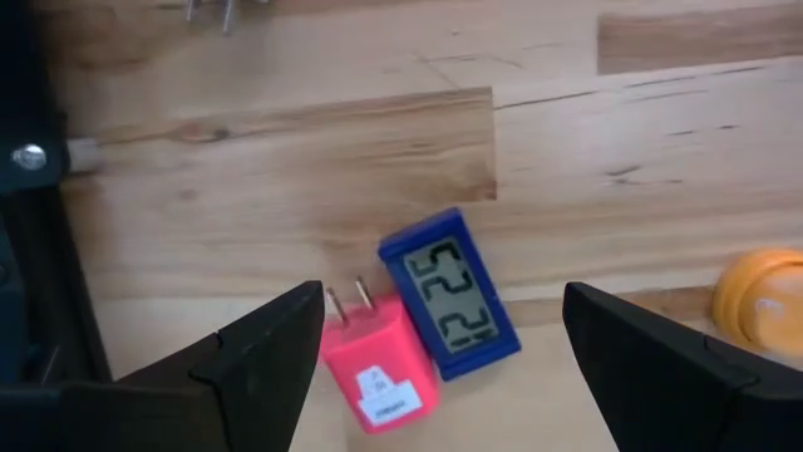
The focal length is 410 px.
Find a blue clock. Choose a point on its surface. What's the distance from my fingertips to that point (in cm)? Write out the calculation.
Where the fingertips would meet: at (441, 300), depth ≈ 11.0 cm
Blue clock: at (448, 293), depth ≈ 16.2 cm
Ahead = object depth − fingertip depth = 16.2 − 11.0 = 5.2 cm
Right of the fingertips ≈ 0.8 cm
Down from the fingertips ≈ 0.6 cm
Straight-line distance = √(ahead² + right² + down²) = √(5.2² + 0.8² + 0.6²) = 5.3 cm
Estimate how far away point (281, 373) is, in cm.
7.7
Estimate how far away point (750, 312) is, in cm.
15.5
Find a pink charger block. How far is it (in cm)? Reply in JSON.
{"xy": [374, 358], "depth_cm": 14.4}
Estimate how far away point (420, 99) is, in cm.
15.6
